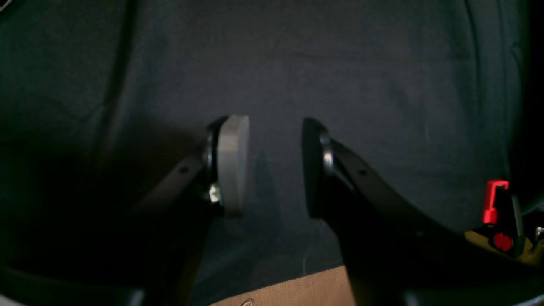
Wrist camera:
What's the 3D distance pixel (492,112) to pixel (301,121)?
roughly 9.9 inches
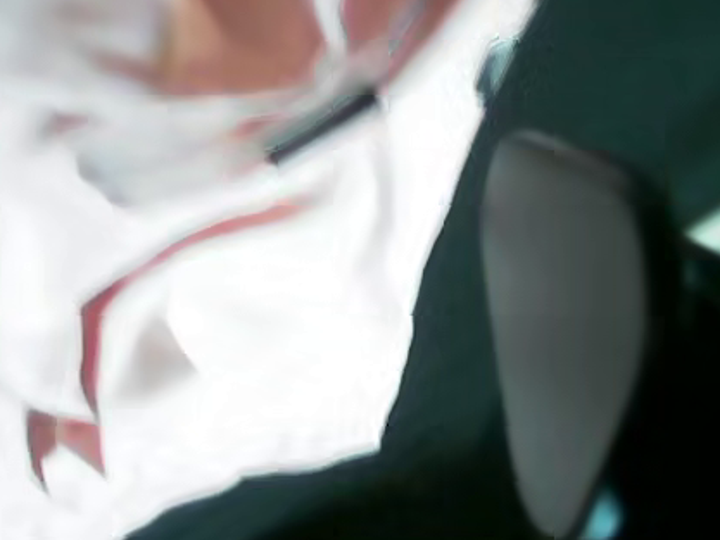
What's the 3D distance pixel (482,387) to pixel (303,528)?
roughly 5.2 inches
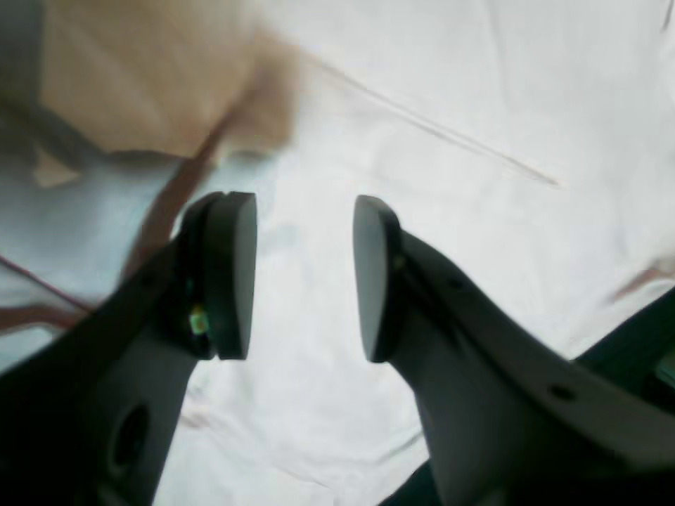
What's the 3D distance pixel (401,83) to pixel (48,114)?
roughly 4.9 inches
